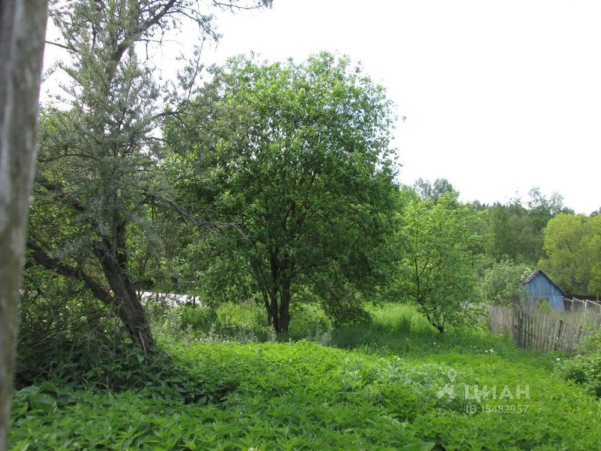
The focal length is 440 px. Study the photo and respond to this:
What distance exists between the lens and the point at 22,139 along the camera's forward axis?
0.88 meters

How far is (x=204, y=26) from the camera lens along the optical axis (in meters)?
6.34

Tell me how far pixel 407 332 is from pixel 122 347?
10.4 m

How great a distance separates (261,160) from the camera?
11594 mm

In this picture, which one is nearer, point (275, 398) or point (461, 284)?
point (275, 398)

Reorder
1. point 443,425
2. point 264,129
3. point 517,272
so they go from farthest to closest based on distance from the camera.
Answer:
point 517,272, point 264,129, point 443,425

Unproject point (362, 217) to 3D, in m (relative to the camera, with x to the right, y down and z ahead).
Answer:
(1.66, -0.20, 11.87)

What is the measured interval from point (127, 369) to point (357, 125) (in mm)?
9384

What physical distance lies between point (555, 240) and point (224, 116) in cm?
5203

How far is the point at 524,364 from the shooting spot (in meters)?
9.41

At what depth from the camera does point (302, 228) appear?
38.5ft

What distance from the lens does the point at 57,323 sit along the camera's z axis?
15.5 feet

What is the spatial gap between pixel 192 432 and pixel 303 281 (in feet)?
31.1

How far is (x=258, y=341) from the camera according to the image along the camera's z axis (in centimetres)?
1049

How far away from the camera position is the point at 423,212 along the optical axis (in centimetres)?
1505

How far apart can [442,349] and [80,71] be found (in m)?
10.0

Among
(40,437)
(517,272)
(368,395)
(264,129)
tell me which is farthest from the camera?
(517,272)

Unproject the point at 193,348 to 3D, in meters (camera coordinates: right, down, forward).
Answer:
(-1.50, 1.73, 6.21)

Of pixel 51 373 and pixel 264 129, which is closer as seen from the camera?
pixel 51 373

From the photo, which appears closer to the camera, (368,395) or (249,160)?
(368,395)

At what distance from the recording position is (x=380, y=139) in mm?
12586

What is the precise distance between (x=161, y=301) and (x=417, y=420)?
3.74 m

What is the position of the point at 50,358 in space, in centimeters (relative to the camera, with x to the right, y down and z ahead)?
(-251, 133, 441)
